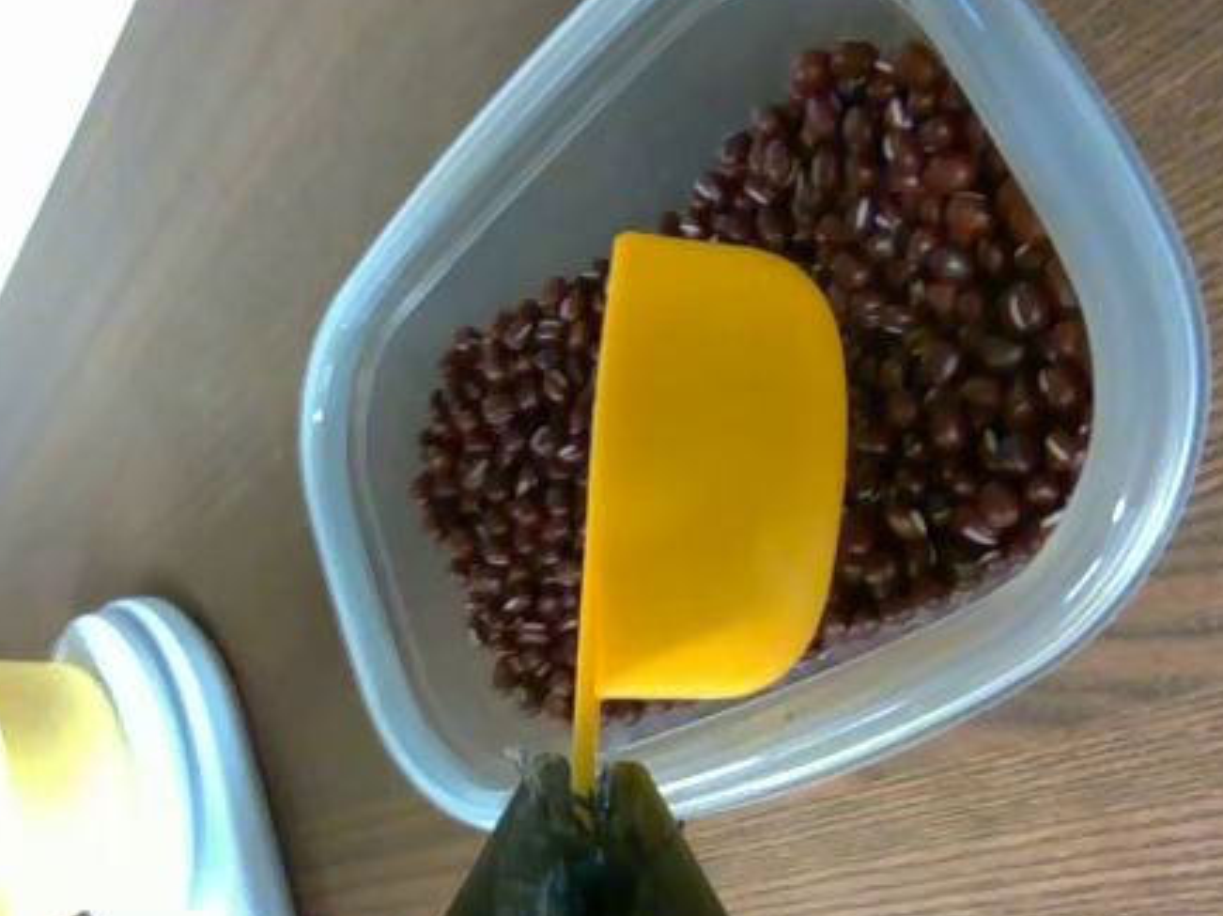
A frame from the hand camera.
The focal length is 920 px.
What is the length of the orange-yellow plastic scoop seen at x=717, y=446 at its widest or tallest, whichever is longer (cm)?
5.5 centimeters
So how far away from us is the orange-yellow plastic scoop seen at x=717, y=446 in this picture (cm)?
10.1 centimeters
